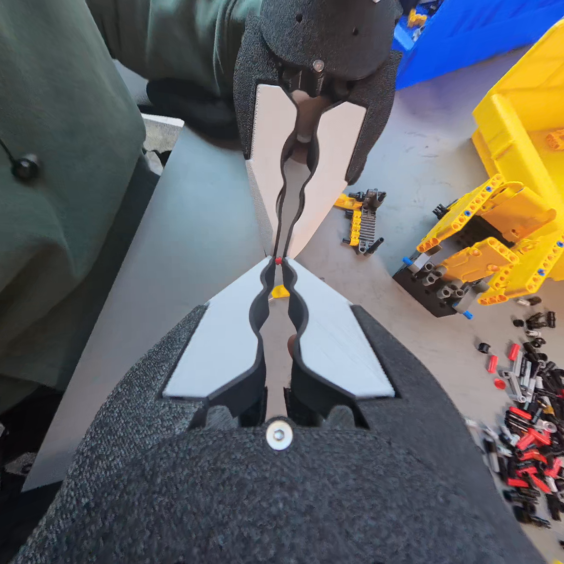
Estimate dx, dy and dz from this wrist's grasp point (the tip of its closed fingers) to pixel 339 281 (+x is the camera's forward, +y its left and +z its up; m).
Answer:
(0.078, -0.056, -0.014)

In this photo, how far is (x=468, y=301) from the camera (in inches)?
7.81

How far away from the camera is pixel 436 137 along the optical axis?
0.951 feet

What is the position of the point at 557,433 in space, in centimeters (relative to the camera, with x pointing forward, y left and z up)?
(19.9, -23.1, -12.7)

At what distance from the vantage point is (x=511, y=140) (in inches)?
9.11

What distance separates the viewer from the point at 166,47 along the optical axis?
232 millimetres

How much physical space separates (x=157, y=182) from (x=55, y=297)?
15.6 centimetres

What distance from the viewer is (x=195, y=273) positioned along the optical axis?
22.2 centimetres

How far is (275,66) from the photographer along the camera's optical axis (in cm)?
13.2

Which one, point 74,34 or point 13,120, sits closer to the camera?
point 13,120

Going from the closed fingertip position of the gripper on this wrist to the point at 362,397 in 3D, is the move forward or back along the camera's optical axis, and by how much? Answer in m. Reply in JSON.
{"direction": "back", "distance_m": 0.089}

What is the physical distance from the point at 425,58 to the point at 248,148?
0.951 ft

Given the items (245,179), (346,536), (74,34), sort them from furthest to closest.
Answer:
1. (245,179)
2. (74,34)
3. (346,536)

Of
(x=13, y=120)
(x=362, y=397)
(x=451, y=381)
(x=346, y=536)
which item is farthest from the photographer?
(x=451, y=381)

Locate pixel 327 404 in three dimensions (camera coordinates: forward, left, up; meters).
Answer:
(0.069, -0.013, -0.036)

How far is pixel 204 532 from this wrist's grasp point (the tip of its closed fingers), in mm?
127

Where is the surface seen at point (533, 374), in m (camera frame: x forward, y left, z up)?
(0.213, -0.227, -0.083)

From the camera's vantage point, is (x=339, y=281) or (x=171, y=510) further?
(x=339, y=281)

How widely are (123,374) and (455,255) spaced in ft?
0.936

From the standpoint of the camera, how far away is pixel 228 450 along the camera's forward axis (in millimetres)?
49

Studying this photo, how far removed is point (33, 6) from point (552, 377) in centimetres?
46.4

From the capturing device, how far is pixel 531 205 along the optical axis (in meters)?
0.188

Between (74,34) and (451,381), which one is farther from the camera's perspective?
(451,381)

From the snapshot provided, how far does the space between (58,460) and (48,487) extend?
15 mm

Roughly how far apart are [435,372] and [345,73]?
236mm

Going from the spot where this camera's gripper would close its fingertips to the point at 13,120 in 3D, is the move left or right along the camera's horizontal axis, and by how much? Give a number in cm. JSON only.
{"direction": "left", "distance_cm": 14.7}

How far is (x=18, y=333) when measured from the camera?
175 mm
